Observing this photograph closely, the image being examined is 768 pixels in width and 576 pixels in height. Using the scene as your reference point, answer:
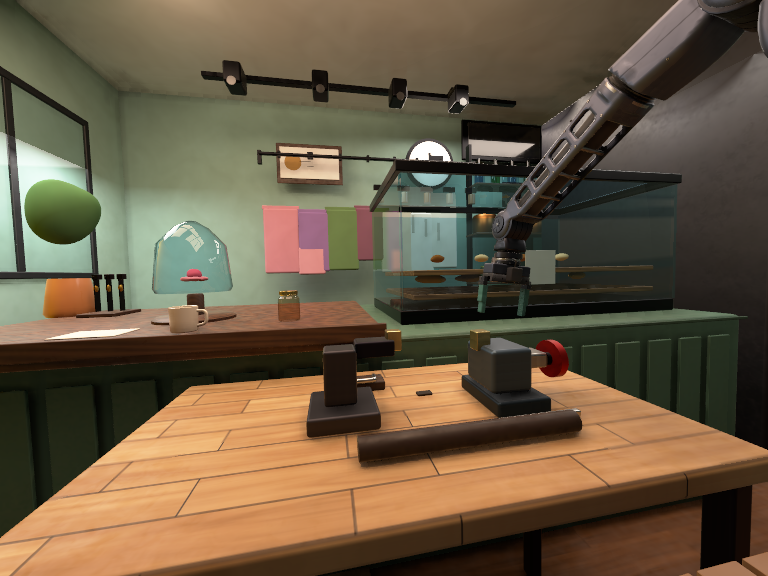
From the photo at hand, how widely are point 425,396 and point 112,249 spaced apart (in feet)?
11.772

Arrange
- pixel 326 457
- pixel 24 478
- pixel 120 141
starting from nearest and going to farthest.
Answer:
pixel 326 457
pixel 24 478
pixel 120 141

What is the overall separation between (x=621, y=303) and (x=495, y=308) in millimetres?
754

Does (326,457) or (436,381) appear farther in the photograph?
(436,381)

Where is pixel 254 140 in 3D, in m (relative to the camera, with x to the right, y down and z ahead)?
(-1.480, -1.686, 3.308)

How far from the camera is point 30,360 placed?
32.57 inches

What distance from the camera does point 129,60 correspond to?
8.634 feet

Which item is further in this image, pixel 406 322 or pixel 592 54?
pixel 592 54

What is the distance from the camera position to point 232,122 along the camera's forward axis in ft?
10.690

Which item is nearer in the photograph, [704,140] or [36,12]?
[704,140]

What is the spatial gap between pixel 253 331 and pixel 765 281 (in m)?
2.680

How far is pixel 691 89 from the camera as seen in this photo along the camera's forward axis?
193.9 cm

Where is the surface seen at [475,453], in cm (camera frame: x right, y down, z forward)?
(17.2, 31.2, 54.5)

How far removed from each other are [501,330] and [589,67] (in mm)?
3263

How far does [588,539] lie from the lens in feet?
4.198

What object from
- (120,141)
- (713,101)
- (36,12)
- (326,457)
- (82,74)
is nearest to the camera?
(326,457)

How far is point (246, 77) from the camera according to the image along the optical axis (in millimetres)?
2538

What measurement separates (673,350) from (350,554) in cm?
174.4

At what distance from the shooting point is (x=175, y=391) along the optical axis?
0.969 metres

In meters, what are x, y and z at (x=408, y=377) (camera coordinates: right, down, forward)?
(0.081, 0.295, 0.954)

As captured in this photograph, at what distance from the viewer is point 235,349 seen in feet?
3.043

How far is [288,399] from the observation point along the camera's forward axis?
0.805 m

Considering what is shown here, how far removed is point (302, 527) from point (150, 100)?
4.304m
